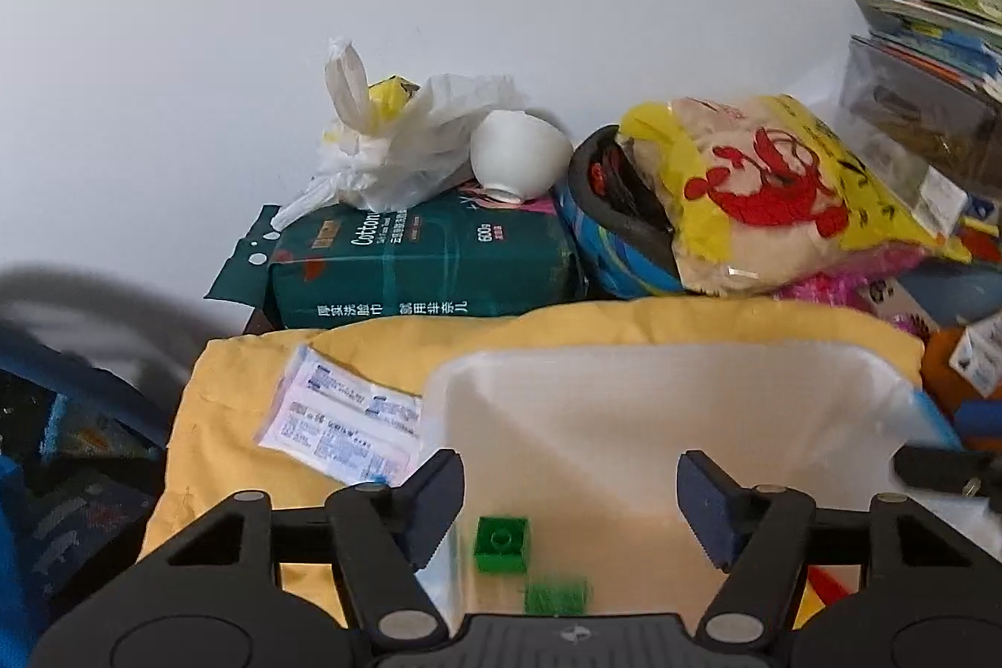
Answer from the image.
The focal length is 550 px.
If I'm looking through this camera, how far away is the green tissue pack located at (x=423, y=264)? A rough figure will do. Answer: That's 0.44 m.
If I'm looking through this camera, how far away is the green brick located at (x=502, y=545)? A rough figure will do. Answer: That's 0.32 m.
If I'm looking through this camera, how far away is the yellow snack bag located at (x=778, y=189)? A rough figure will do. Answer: That's 0.39 m.
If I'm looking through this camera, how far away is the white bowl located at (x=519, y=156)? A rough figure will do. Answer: That's 0.48 m.
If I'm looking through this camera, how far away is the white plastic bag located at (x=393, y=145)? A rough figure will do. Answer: That's 0.41 m.
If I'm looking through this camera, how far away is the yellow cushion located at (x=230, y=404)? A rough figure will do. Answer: That's 0.35 m.
